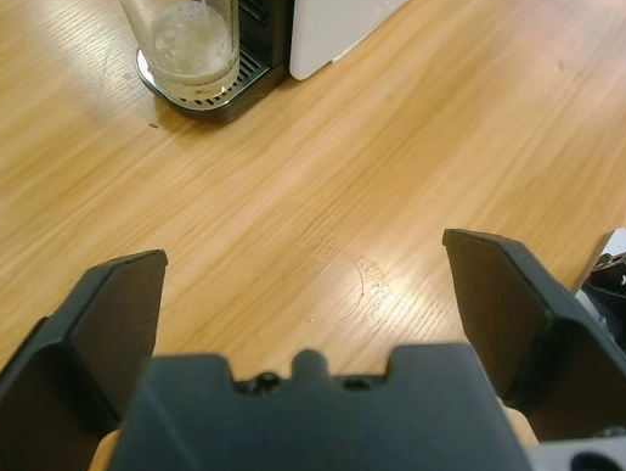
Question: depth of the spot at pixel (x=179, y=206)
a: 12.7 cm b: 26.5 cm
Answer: b

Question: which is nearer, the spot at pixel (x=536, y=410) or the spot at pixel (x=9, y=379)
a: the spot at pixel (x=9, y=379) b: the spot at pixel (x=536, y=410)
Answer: a

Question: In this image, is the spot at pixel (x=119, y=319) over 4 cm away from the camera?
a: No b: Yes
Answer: b

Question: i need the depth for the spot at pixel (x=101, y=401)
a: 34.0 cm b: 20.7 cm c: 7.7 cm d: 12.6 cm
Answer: c

